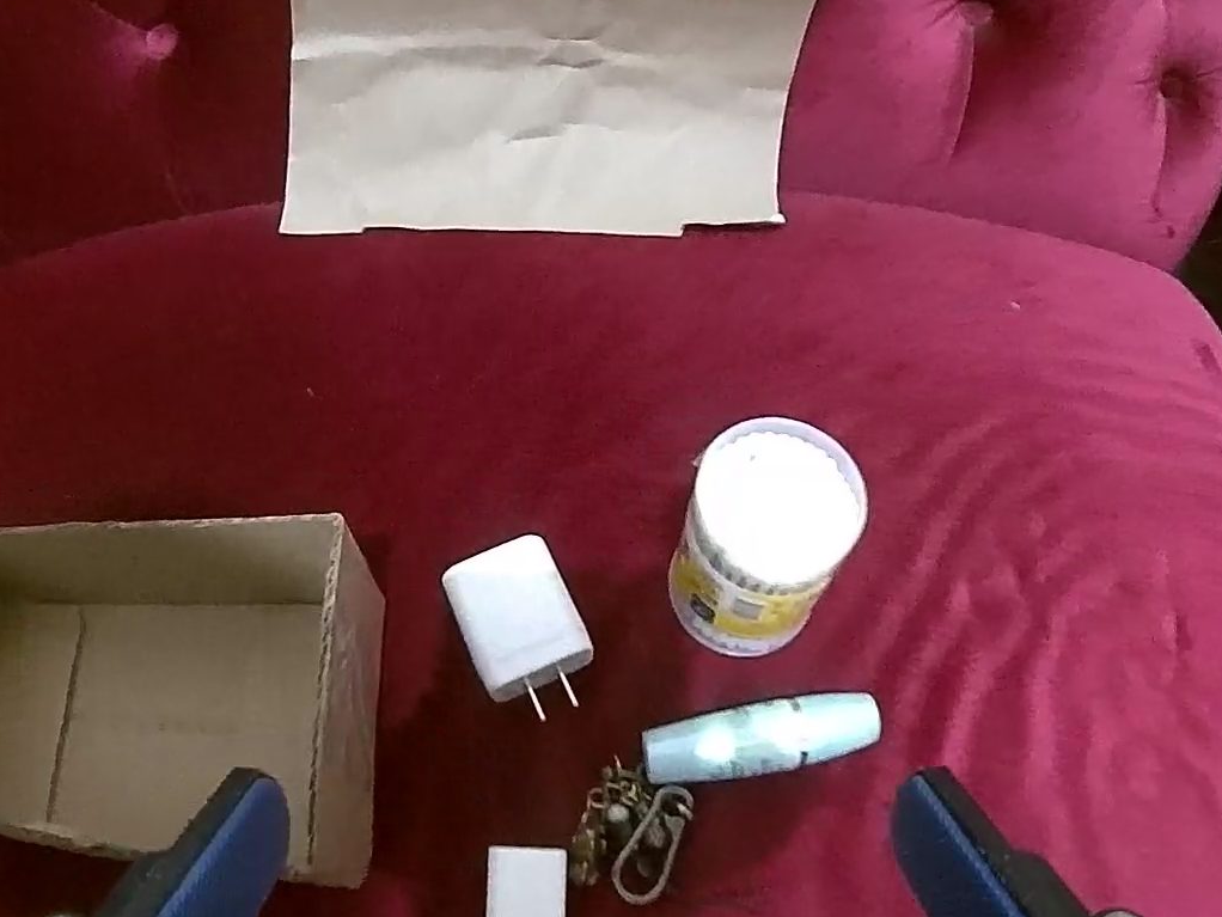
Input: If a flashlight at the tufted backrest at (1043,14) were aimed straight at the small white adapter at (519,619), which way across the photo would its beam point, left or right?
Output: Left
Input: If this photo were placed immediately to the left of another photo, would the tufted backrest at (1043,14) be closer to the join than to this photo's outer edge?
Output: Yes
Input: Sweeping upward from the bottom border of the picture, would the small white adapter at (519,619) be reached before the tufted backrest at (1043,14)?
Output: Yes
